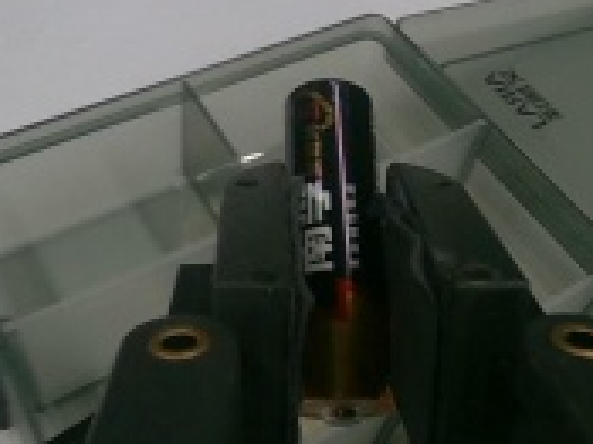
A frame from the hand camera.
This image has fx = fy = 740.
> Give me the depth of the surface at (357, 42). Use centimeters. No need to be exact. Number only.
22
> Need depth of the surface at (465, 83) from the camera. Use centimeters. No need to be exact. Number only.
24
> How far is the surface at (432, 99) located from the surface at (171, 144), in centimeters? No need to be exact. Number only.
7
> Estimate how far from the lens the surface at (432, 99) is. Use centimeters. No need to be exact. Number only.
21
> Need the farther of the surface at (371, 8) and the surface at (415, 340) from the camera.
surface at (371, 8)
